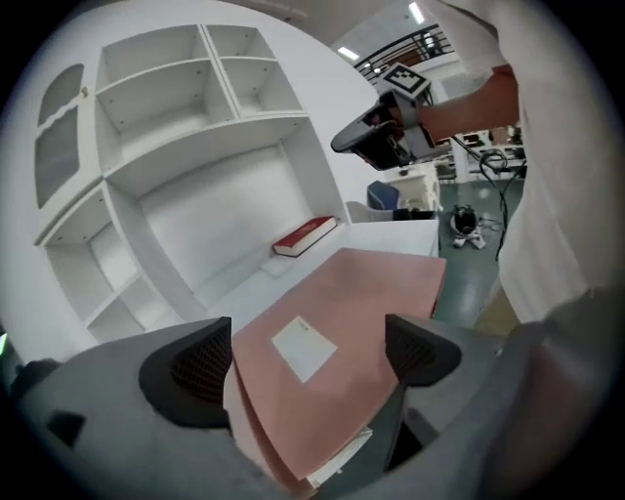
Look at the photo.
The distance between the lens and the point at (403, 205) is 138.3 cm.
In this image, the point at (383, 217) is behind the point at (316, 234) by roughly 39.8 cm.
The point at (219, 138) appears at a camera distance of 35.7 cm.
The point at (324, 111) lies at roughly 84.6 cm from the camera.
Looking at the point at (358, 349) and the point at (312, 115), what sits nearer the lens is the point at (358, 349).
